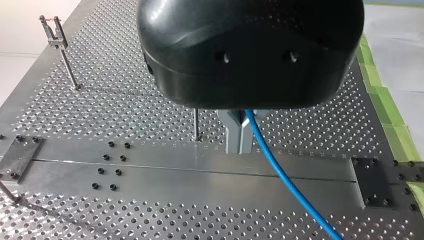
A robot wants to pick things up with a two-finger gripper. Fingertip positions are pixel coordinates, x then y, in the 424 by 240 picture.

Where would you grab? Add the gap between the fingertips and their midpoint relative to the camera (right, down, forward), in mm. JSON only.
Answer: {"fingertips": [[37, 31], [70, 30]], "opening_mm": 60, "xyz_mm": [-304, -186, 575]}

